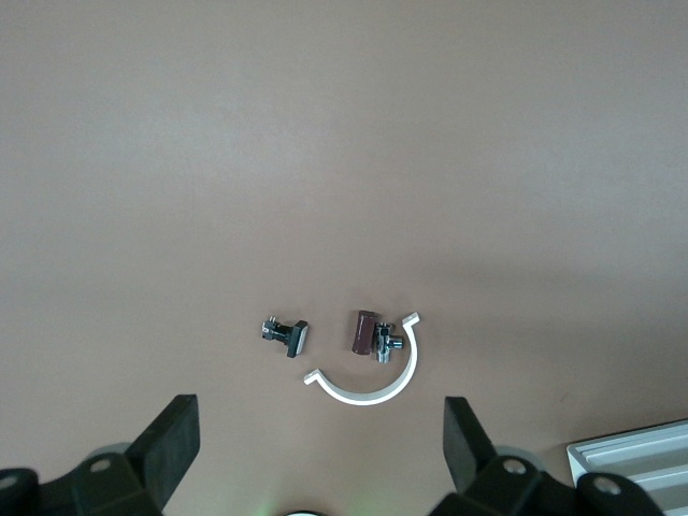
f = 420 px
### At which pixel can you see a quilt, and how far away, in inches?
not visible

### Give the pixel coordinates of a white C-shaped clip.
(370, 399)

### Is the surface at (665, 329) more distant from the camera than 40 inches?
no

